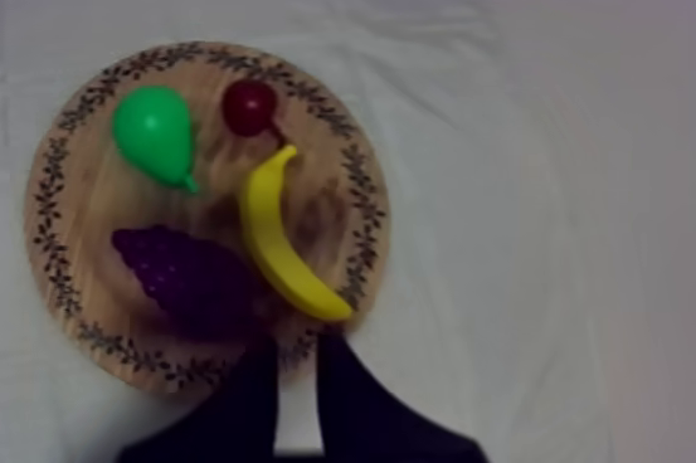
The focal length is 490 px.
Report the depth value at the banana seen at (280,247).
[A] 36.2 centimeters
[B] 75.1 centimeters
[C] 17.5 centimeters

[A]

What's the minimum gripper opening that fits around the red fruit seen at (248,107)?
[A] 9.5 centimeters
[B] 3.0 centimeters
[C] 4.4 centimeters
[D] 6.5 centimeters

[C]

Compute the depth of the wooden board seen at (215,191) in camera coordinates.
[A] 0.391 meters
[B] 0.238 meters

[A]

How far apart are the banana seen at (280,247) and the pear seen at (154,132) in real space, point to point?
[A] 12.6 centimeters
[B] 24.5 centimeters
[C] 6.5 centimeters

[A]

